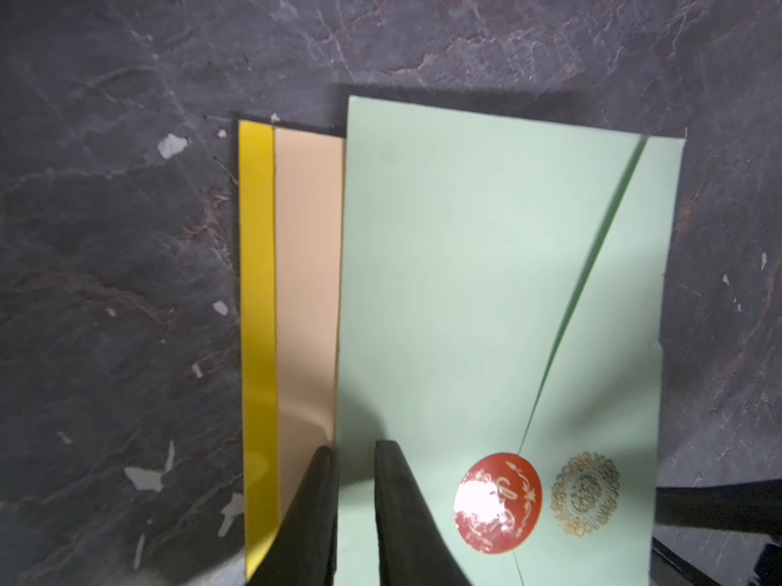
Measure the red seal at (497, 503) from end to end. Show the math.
True size ≈ 3.1 cm
Edge pixels: (475, 549), (521, 457)
Size in the image = √((521 − 475)² + (549 − 457)²) = 103 px
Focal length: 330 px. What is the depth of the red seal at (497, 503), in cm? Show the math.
Depth = focal length × true size ÷ size in the image = 330 × 3.1 ÷ 103 = 9.9 cm
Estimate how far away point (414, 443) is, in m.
0.097
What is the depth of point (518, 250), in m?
0.103
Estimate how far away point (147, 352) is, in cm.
7.7
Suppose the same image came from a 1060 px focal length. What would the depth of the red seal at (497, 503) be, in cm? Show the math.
Depth = focal length × true size ÷ size in the image = 1060 × 3.1 ÷ 103 = 31.9 cm
